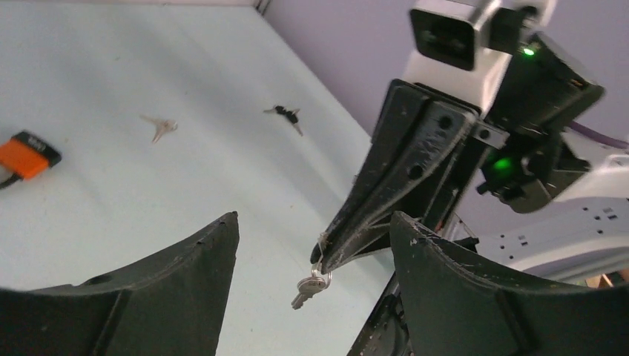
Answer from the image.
point (53, 17) depth estimate (centimetres):
47.9
dist point (392, 70) to point (85, 86) (centimetres):
62.3
point (85, 86) range from camera (centimetres):
44.8
point (322, 57) depth (centimetres):
85.9
